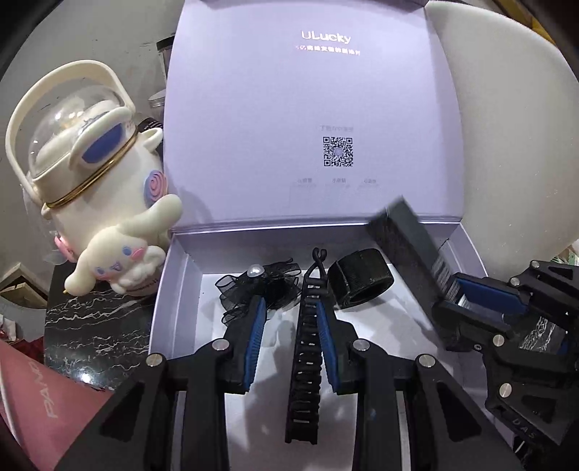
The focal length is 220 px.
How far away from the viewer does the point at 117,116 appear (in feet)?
0.22

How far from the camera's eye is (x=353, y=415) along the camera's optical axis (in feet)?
0.37

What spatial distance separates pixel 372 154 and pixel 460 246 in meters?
0.11

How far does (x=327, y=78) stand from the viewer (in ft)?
0.36

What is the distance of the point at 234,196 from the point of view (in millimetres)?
129

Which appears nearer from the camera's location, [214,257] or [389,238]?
[389,238]

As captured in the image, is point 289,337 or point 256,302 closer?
point 256,302

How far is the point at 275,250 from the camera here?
0.501 feet

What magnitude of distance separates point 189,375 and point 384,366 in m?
0.07

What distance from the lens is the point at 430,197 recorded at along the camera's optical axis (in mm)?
134

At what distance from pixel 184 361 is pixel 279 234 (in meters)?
0.09

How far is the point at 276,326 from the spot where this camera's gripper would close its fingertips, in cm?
3.4

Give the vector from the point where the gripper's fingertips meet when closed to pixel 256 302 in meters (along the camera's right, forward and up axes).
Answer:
(-0.016, -0.020, 0.005)

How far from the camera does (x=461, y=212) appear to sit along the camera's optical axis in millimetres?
139

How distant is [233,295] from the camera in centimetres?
13.0

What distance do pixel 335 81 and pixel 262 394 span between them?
0.21 meters

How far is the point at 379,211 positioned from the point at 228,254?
0.354 feet

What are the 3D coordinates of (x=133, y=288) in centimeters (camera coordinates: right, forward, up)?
(-10.4, 12.1, -2.9)

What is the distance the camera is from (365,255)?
0.467 feet

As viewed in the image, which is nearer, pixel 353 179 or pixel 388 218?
pixel 388 218

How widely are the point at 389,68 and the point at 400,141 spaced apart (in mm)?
58

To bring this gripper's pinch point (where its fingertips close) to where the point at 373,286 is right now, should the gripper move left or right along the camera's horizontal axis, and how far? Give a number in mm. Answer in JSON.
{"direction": "right", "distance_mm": 63}

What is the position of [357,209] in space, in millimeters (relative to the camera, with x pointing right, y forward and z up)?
(44, 135, 23)

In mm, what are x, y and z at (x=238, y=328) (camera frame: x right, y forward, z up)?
(-22, 91, -36)

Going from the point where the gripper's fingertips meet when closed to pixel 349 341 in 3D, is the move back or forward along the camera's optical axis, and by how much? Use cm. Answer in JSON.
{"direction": "back", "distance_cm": 4.8}
